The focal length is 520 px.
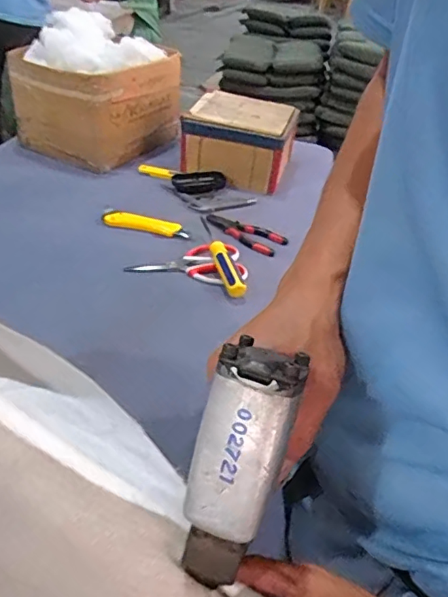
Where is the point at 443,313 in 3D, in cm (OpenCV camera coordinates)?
(11.1, 0.8, 25.9)

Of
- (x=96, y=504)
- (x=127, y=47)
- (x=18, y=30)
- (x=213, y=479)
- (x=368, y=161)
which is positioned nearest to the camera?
(x=213, y=479)

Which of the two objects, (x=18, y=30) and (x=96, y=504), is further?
(x=18, y=30)

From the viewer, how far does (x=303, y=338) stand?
1.007 feet

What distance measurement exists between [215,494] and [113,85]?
942 millimetres

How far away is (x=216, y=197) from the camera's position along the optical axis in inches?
40.31

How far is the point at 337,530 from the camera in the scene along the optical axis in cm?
39.7

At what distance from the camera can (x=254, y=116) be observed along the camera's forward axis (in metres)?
1.114

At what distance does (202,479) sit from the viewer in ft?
0.826

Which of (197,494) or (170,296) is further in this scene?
(170,296)

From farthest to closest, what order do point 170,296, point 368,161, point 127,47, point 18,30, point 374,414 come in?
point 18,30, point 127,47, point 170,296, point 368,161, point 374,414

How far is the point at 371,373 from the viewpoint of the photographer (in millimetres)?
319

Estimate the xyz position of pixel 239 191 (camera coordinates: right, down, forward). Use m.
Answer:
(0.032, -0.219, 1.052)

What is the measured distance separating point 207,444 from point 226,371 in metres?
0.037

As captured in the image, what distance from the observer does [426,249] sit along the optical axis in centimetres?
25.8

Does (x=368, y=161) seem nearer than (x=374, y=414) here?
No

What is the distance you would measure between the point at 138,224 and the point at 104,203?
0.164 meters

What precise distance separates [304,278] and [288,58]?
220.5 centimetres

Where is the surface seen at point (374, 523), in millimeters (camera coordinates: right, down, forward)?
(104, 155, 355)

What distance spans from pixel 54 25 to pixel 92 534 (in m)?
1.078

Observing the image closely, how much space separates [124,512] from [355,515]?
17.8cm

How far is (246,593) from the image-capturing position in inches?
10.90

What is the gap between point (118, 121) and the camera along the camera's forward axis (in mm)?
1058
